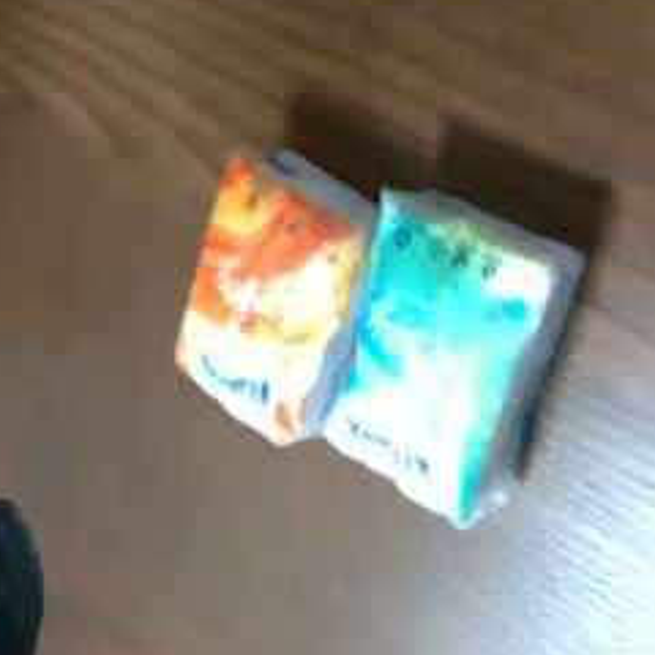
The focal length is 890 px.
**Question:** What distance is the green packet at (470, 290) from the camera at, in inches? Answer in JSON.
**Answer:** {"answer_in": 8.4}

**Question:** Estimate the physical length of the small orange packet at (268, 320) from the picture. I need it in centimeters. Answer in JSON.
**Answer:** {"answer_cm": 7.8}

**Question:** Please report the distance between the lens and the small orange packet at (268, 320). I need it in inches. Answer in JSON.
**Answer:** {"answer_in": 9.8}

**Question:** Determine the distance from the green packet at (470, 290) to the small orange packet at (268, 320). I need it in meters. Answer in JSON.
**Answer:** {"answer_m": 0.067}

